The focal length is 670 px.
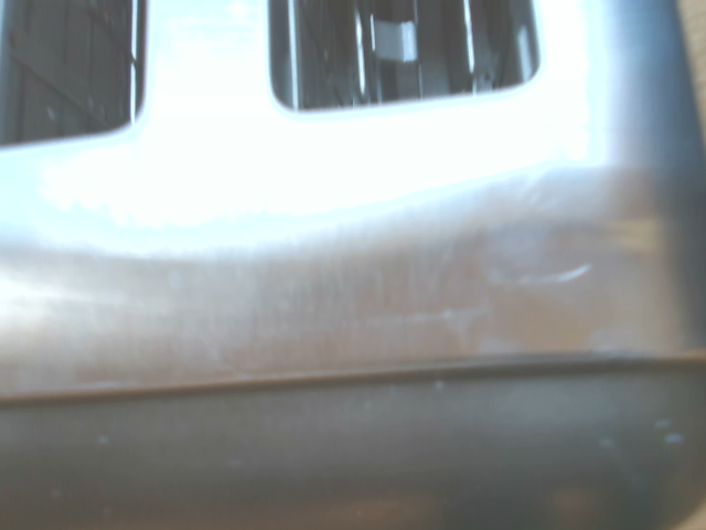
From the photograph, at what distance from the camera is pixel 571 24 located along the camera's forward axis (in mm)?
88

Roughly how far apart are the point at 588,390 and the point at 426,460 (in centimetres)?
2.1

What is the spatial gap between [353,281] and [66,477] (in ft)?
0.15

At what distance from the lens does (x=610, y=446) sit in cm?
8.0

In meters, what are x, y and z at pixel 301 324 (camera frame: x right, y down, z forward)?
(-0.007, 0.008, 0.085)

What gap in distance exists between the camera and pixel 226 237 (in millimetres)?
88

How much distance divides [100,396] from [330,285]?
0.03 meters

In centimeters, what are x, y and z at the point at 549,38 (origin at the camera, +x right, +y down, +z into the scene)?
(2.6, -2.9, 8.8)

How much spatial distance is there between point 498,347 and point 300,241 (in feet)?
0.09

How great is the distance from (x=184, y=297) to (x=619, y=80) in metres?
0.06

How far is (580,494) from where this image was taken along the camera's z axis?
0.265ft

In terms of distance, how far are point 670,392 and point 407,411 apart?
31 millimetres

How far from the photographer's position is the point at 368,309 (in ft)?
0.28

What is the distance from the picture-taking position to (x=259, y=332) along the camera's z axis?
0.279 feet

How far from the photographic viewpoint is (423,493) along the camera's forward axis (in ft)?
0.27

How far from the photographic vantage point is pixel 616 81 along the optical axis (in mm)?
86

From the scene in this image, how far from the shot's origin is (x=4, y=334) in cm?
9.0

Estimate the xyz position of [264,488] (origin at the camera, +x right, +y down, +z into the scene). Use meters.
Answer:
(-0.011, 0.029, 0.084)
